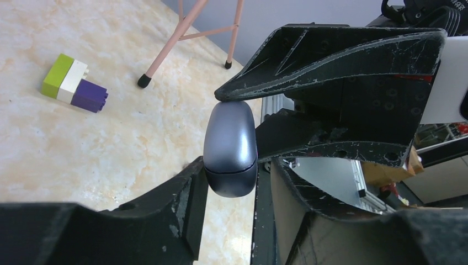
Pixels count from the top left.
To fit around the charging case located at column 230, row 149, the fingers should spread 0.027 meters.
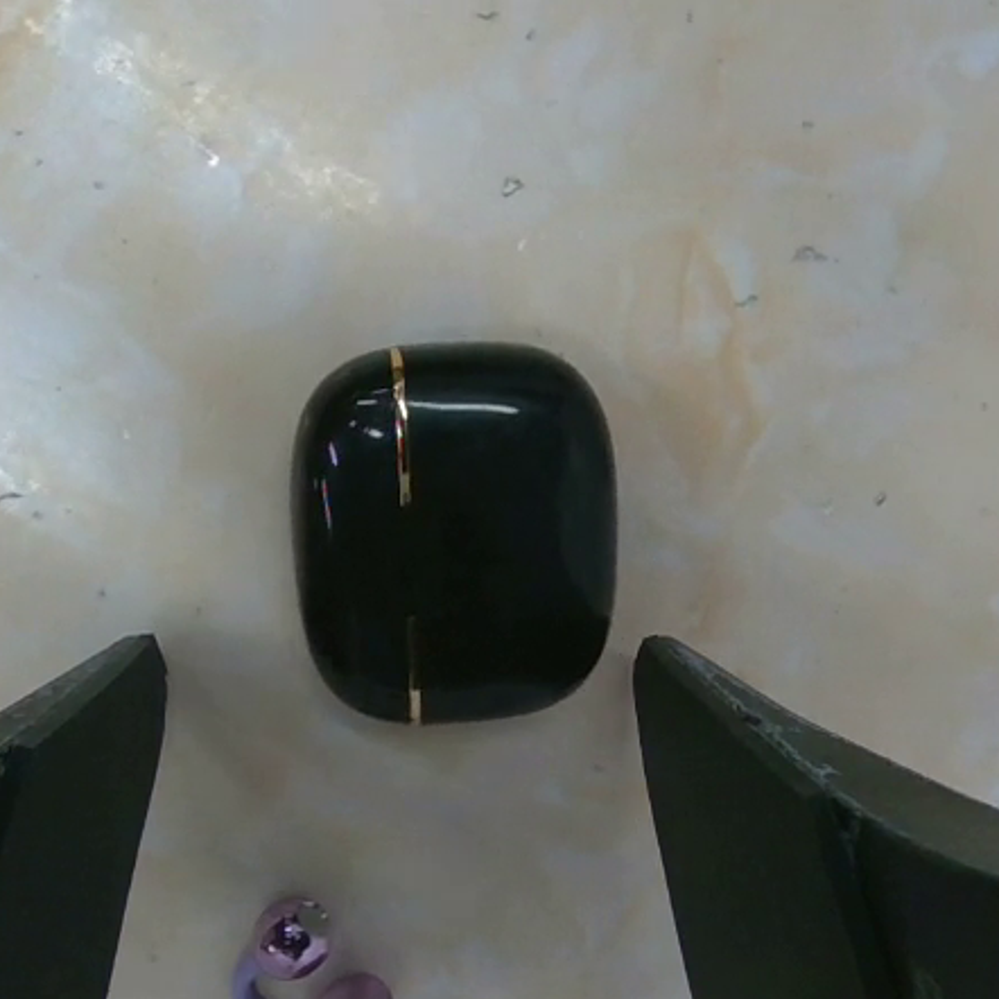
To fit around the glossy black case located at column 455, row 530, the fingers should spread 0.044 meters.
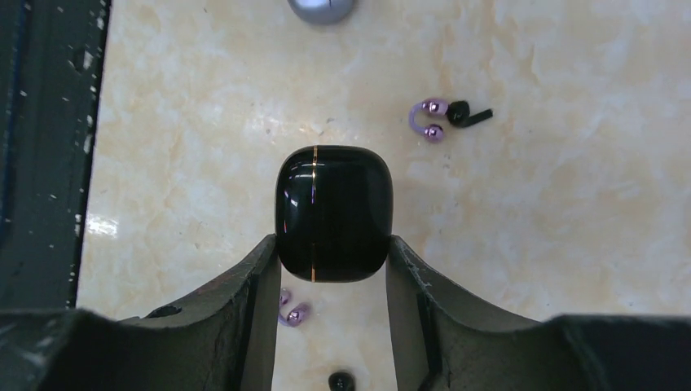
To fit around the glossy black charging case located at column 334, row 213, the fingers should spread 0.044 meters.
